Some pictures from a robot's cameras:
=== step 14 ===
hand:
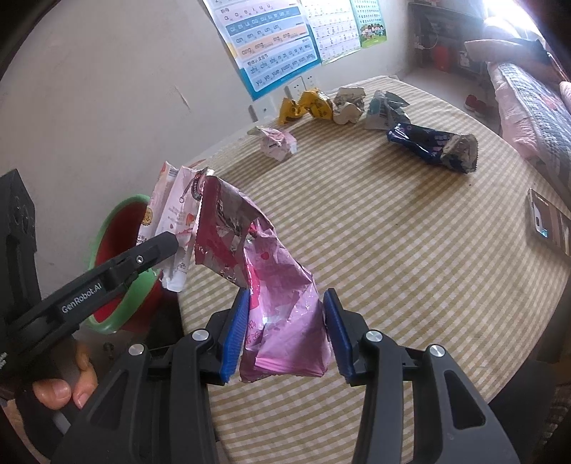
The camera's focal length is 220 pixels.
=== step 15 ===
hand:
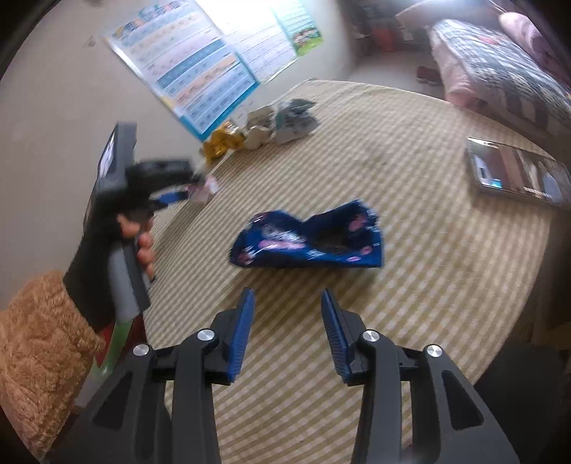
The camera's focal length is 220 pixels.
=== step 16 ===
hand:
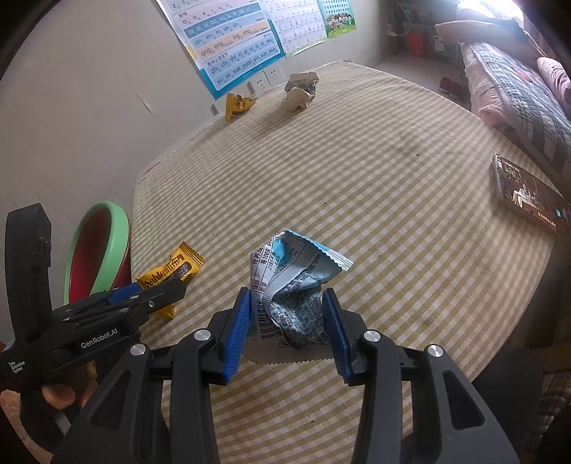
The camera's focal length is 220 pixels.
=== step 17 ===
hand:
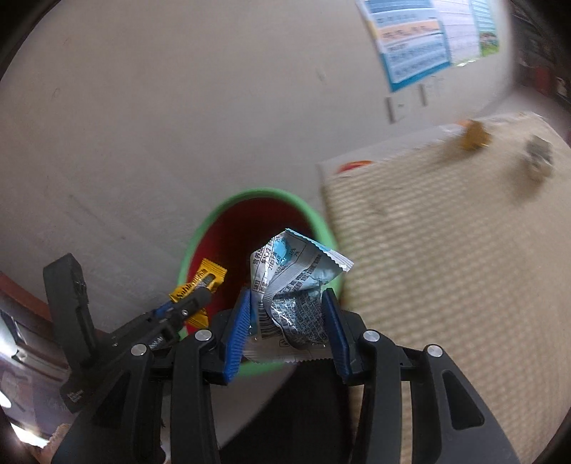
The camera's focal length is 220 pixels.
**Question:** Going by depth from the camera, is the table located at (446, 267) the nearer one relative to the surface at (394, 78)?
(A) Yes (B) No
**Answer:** (A)

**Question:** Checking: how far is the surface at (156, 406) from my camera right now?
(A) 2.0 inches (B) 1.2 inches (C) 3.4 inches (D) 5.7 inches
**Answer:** (A)

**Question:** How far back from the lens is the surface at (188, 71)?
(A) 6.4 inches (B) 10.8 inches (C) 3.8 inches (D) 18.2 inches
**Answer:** (B)

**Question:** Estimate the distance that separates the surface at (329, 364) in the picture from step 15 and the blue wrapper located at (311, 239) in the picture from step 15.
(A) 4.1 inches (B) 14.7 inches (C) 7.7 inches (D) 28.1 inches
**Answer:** (A)

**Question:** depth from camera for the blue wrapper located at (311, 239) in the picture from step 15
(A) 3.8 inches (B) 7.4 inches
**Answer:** (B)

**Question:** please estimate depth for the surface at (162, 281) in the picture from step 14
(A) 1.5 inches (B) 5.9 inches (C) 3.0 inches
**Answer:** (B)

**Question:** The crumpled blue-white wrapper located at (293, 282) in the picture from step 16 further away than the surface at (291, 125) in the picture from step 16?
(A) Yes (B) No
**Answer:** (B)

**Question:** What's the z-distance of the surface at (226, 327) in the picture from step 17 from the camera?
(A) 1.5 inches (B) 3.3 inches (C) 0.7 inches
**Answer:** (B)

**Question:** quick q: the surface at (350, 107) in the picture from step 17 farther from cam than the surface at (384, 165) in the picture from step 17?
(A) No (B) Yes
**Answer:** (B)

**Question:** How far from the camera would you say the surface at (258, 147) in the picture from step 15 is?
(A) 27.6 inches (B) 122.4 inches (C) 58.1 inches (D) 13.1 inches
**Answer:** (D)

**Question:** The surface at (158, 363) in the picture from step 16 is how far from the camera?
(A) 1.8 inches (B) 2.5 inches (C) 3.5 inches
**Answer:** (B)

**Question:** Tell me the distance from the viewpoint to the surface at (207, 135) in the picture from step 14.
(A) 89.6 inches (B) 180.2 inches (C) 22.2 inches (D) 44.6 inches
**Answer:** (C)

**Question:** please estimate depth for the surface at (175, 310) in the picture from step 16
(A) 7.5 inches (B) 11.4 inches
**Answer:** (A)

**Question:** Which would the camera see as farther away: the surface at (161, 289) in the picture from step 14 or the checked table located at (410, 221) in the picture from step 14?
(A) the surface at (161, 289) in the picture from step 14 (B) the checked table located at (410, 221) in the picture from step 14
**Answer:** (A)

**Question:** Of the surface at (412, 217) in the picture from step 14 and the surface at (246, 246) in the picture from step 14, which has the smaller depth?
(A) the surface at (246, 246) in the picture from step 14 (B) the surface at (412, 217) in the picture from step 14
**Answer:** (A)

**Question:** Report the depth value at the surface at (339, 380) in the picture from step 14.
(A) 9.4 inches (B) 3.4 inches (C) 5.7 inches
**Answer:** (C)

